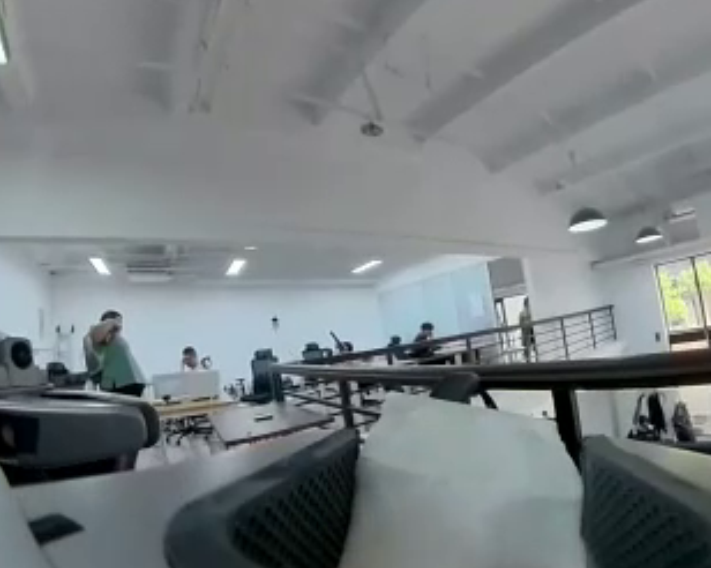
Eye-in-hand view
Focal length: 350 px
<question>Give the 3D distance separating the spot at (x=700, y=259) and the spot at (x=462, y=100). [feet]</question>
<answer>19.1</answer>
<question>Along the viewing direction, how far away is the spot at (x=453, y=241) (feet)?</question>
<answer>15.9</answer>
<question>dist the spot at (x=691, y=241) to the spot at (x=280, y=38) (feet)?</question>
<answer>24.5</answer>
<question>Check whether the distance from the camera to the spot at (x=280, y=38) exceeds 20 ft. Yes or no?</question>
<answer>No.</answer>
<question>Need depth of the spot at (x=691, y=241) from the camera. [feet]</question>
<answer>15.0</answer>
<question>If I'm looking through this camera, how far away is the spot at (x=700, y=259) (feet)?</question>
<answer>15.2</answer>
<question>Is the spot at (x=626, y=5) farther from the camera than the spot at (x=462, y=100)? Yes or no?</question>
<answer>No.</answer>
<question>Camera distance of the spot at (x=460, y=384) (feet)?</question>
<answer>3.0</answer>
